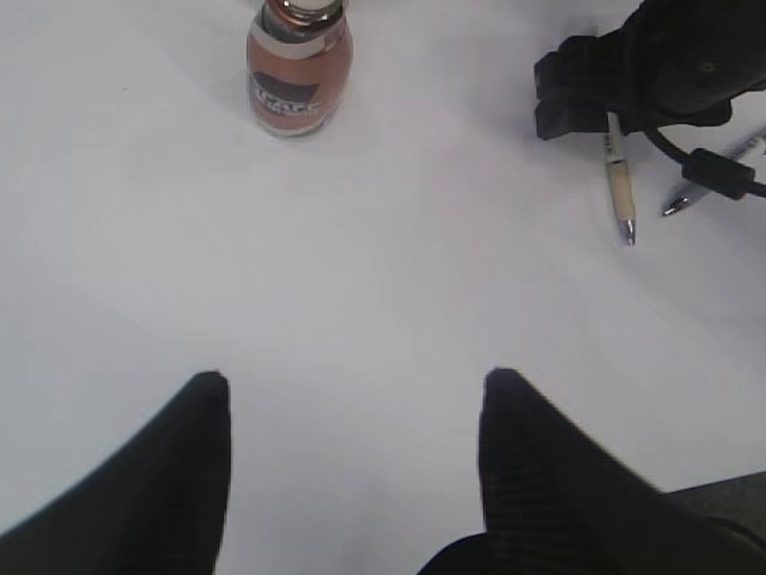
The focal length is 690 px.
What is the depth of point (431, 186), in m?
0.447
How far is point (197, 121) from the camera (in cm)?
43.6
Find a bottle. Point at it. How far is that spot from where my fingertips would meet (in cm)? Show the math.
Where the fingertips would meet: at (356, 421), depth ≈ 12.0 cm
Bottle: at (300, 38), depth ≈ 32.1 cm
Forward = object depth − fingertip depth = 32.1 − 12.0 = 20.1 cm
Right of the fingertips ≈ -2.2 cm
Down from the fingertips ≈ -12.4 cm
Straight-line distance = √(forward² + right² + down²) = √(20.1² + (-2.2)² + (-12.4)²) = 23.7 cm
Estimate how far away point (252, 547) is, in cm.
40.3
